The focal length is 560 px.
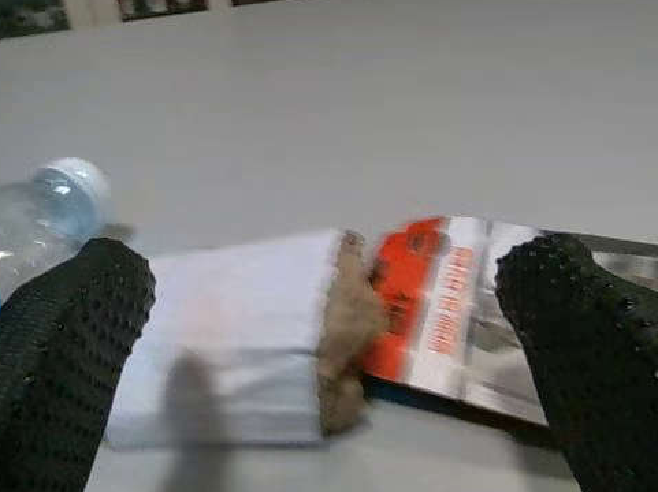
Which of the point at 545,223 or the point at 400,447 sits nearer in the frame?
the point at 400,447

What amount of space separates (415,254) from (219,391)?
80mm

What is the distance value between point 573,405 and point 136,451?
107mm

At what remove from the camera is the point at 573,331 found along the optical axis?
0.276 feet

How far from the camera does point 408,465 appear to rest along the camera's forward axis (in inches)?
5.35

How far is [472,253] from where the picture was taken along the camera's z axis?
7.16 inches

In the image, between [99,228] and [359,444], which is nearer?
[359,444]

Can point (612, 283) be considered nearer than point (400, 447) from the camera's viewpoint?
Yes

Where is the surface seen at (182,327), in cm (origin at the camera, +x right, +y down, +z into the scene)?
(-3.9, 2.2, 14.6)

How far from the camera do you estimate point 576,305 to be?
0.084m

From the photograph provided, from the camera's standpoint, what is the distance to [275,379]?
134mm

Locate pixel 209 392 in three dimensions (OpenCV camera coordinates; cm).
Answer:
(-3.0, 3.6, 13.6)

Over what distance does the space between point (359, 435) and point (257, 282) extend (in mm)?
47

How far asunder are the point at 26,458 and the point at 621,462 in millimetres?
72

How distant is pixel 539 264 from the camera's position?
0.309 feet

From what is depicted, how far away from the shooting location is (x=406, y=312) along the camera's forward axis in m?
0.164

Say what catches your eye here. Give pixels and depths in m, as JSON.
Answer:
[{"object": "white folded paper wrapper", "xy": [238, 334], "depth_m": 0.140}]

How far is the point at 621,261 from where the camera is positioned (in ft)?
0.575
